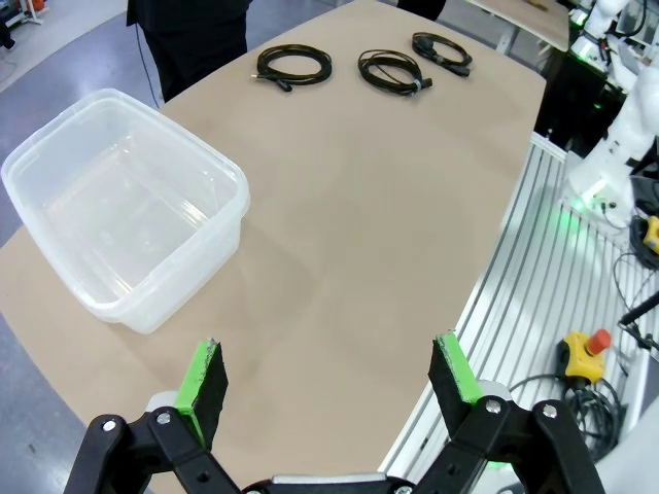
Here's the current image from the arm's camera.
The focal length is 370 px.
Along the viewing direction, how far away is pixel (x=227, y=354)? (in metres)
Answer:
0.390 m
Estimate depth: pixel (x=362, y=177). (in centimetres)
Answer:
54.8 cm
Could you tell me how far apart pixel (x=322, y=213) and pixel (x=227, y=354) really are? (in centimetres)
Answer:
22.6 cm
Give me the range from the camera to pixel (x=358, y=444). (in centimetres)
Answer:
35.7 cm
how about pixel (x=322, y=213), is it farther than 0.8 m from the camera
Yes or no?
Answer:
no
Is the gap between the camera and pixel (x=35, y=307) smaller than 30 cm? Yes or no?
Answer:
no
